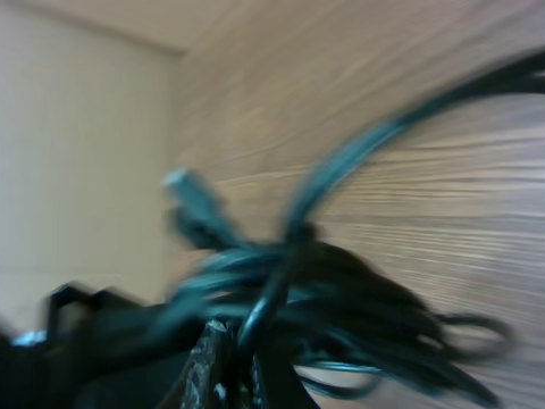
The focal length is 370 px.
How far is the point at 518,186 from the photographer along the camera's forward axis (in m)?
0.306

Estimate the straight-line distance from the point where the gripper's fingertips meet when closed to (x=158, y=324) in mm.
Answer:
48

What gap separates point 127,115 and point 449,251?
868mm

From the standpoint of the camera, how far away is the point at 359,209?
1.449ft

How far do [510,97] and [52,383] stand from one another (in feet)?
1.204

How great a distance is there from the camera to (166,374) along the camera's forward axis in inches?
4.71

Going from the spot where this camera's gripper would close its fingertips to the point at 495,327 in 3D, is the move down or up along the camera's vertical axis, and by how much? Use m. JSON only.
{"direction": "down", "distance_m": 0.066}

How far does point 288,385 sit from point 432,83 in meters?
0.382

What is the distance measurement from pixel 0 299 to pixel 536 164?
0.995m

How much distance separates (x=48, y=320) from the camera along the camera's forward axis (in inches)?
5.78

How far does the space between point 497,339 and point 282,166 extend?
35.8 cm

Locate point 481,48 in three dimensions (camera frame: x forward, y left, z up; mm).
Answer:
(338, -186, 139)

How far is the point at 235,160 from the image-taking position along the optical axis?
709mm

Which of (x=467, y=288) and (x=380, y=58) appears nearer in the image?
(x=467, y=288)

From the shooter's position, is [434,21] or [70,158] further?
[70,158]

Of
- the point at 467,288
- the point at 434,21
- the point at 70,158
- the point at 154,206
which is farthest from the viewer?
the point at 154,206

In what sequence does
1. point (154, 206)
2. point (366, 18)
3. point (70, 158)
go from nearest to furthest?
point (366, 18)
point (70, 158)
point (154, 206)

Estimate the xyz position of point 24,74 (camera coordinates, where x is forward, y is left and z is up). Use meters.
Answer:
(0.831, 0.591, 0.310)

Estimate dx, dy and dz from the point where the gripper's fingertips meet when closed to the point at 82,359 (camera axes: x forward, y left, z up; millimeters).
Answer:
(32, 61, -21)

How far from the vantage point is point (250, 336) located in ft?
0.262

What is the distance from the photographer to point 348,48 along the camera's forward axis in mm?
479

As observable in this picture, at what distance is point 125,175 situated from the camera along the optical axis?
0.951 m

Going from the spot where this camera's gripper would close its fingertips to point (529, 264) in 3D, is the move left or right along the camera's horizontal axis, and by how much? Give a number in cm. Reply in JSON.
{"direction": "right", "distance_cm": 20.4}

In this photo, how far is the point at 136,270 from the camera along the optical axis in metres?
0.960

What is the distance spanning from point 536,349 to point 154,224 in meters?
0.875

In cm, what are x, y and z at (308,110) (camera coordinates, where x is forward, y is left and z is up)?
(53.7, -5.1, 13.6)

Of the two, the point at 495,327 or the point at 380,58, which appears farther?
the point at 380,58
